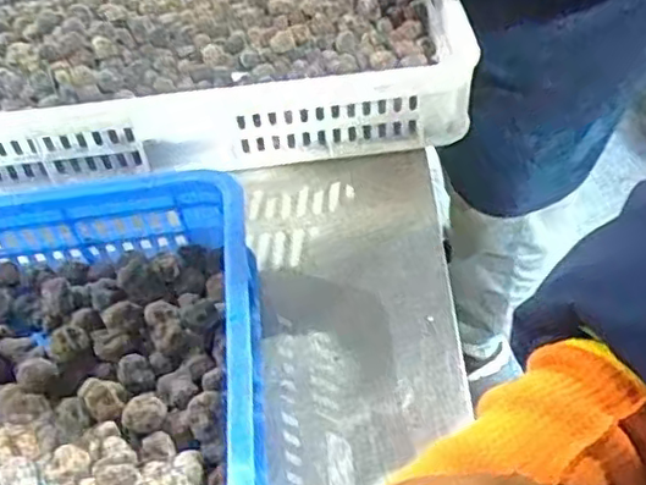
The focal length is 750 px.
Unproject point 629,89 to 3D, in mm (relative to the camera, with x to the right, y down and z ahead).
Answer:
(359, -179, 871)

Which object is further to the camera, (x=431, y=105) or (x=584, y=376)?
(x=431, y=105)

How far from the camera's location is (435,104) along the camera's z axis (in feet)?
2.438

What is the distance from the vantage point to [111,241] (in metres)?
0.673

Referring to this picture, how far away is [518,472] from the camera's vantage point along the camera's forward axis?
0.260 meters

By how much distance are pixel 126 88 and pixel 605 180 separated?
65.3 cm

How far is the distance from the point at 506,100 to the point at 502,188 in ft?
0.486

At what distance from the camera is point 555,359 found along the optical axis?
299 mm

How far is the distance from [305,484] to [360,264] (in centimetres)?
21.5

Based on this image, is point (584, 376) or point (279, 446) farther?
point (279, 446)

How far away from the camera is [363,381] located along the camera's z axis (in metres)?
0.619

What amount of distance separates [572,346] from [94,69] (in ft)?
2.119

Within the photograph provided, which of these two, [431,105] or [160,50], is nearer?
[431,105]

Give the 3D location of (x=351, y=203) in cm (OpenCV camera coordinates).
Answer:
(2.8, -3.9, 75.1)

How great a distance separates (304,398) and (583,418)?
14.03 inches

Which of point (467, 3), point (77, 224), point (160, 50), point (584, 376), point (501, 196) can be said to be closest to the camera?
point (584, 376)

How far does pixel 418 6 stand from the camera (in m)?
0.865

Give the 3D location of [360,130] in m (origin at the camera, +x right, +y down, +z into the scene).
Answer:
(0.039, -0.114, 0.764)

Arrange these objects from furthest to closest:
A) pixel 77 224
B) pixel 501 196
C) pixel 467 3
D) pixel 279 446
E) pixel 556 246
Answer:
pixel 556 246 > pixel 501 196 > pixel 467 3 > pixel 77 224 > pixel 279 446

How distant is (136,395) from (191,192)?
0.169 m

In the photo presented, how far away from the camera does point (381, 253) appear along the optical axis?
2.330 feet

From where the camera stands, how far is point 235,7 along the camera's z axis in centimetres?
91.4

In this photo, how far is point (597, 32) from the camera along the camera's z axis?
79.9 centimetres
